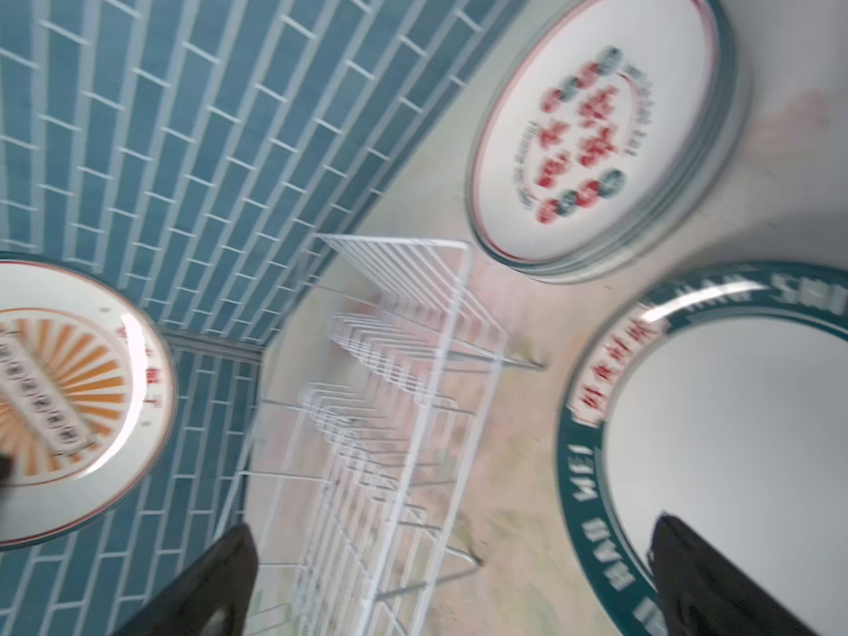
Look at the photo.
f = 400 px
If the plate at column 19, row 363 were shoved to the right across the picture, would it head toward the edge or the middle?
The middle
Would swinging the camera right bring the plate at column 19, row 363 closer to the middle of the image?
No
